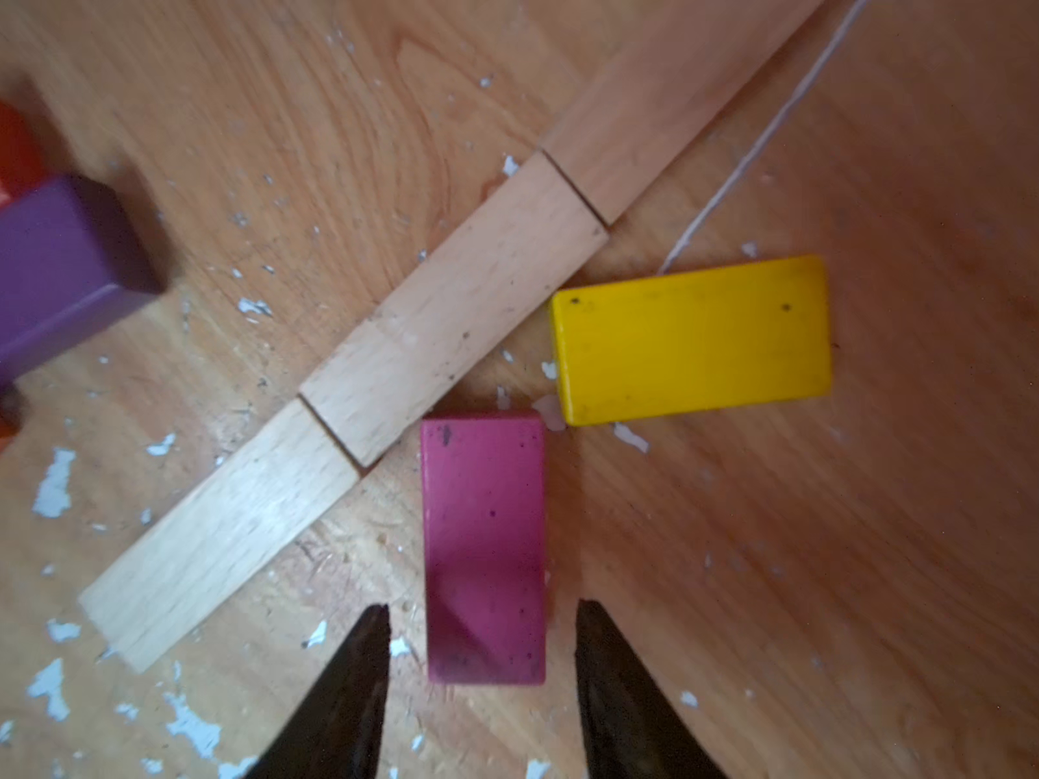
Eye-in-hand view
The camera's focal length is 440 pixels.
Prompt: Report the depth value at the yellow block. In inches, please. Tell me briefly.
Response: The distance from the camera to the yellow block is 3.9 inches.

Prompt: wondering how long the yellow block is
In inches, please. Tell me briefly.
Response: At full length, the yellow block measures close to 2.4 inches.

